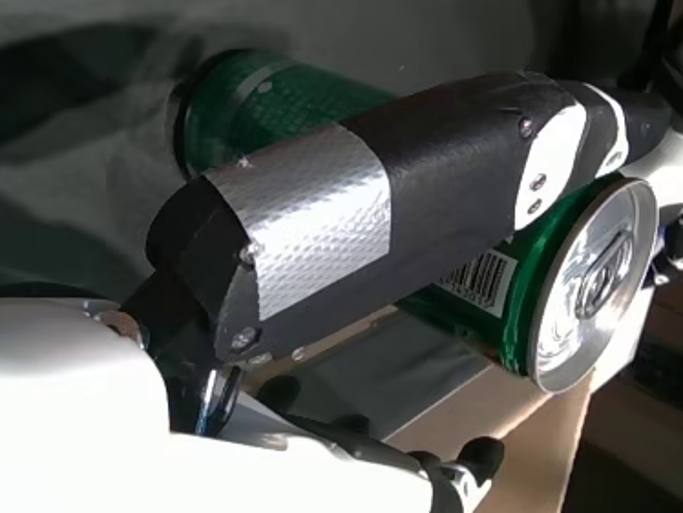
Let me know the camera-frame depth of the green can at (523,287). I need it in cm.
14.5 cm

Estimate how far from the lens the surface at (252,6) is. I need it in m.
0.219 m

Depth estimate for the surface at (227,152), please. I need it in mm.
203 mm

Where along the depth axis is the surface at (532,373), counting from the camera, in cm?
15.4 cm

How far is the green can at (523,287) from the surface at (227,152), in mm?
97 mm

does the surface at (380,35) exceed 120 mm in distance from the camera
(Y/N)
Y

